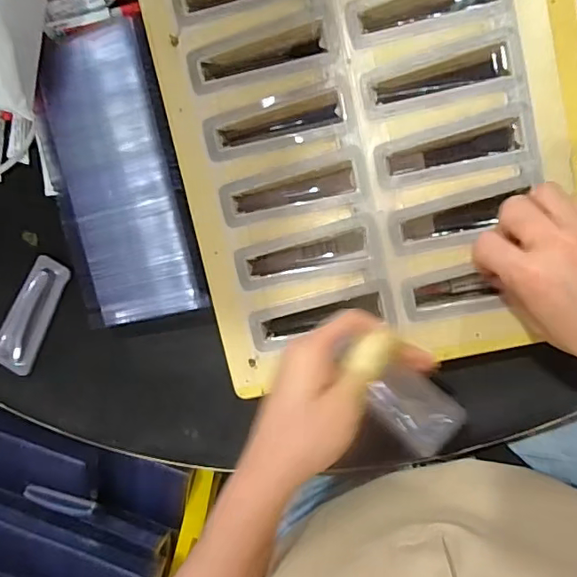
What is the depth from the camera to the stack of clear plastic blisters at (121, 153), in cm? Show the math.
Edges: (78, 29), (151, 321)
Actual size across the line of sight ≈ 24.6 cm
Size in pixels = sqrt((151 - 78)^2 + (321 - 29)^2) = 301 px
Focal length ≈ 520 px
Distance from the camera = focal length * actual size / size in pixels = 520 * 24.6 / 301 = 42.5 cm
